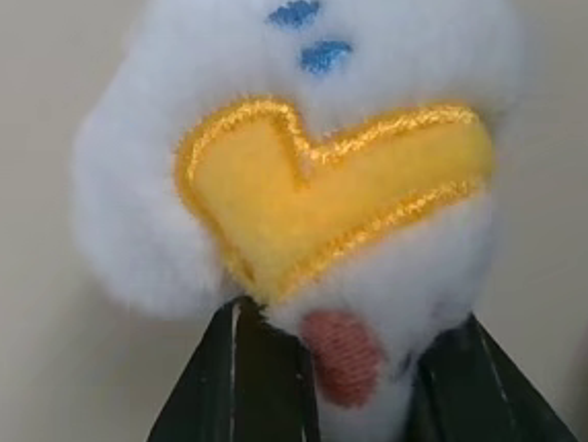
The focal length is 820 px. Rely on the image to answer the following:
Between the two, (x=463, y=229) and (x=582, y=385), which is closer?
(x=463, y=229)

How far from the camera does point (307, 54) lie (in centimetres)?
7.8

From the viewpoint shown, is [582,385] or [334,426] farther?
[582,385]

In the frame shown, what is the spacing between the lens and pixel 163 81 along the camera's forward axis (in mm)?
83

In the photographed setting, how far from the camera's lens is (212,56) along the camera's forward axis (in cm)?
8.1

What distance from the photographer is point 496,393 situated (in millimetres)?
71

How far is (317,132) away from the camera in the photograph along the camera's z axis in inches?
3.02

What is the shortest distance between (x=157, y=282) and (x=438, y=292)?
3.0cm

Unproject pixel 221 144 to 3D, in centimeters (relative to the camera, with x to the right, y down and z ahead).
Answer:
(-0.7, -0.7, 8.0)

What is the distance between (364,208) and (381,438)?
21mm

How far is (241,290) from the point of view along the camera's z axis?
3.14 inches

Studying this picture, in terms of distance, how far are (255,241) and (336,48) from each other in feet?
0.07

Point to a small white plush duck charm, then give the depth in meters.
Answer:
(303, 120), 0.077 meters

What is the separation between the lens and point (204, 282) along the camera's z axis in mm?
84

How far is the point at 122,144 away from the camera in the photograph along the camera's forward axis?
0.09 m

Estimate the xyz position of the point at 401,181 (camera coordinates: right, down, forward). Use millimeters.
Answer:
(10, -4, 75)

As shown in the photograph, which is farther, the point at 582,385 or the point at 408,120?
the point at 582,385

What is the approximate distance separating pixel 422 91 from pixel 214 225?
0.079 feet
